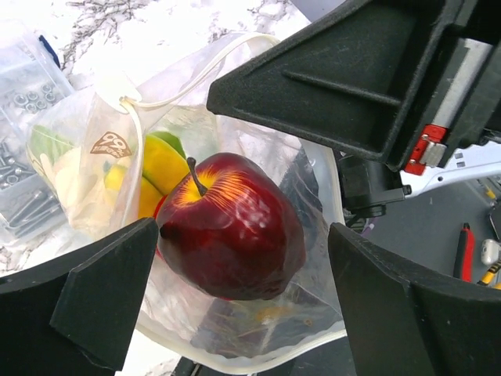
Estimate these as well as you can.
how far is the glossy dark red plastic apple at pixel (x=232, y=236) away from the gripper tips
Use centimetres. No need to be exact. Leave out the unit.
1
